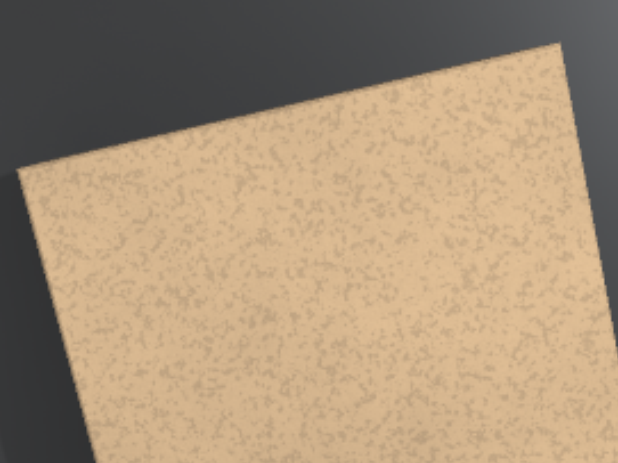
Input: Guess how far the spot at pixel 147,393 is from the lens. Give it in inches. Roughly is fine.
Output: 10
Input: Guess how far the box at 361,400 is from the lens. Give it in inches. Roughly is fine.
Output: 10
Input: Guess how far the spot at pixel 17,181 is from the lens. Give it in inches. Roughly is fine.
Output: 11
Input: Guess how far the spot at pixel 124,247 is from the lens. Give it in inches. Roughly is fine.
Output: 10
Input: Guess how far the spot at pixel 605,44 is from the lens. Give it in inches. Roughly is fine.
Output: 11
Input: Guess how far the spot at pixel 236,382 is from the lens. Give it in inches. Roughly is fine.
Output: 10
